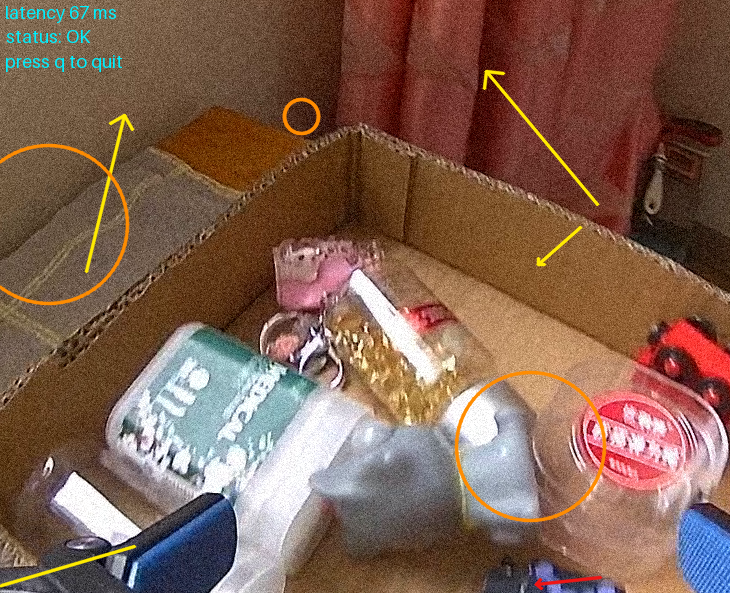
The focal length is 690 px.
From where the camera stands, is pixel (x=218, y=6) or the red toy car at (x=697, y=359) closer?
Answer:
the red toy car at (x=697, y=359)
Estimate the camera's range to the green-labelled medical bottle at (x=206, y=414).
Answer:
about 0.238 m
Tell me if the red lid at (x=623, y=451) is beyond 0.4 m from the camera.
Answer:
no
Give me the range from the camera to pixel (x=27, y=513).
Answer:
about 0.214 m
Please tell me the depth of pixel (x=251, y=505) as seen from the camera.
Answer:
about 0.218 m
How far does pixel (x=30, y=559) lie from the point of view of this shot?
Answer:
about 0.184 m
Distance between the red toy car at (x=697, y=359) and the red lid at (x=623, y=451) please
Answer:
about 0.058 m
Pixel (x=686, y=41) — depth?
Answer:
about 0.969 m
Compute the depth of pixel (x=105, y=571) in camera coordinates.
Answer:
about 0.084 m
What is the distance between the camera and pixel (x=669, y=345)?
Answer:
about 0.262 m
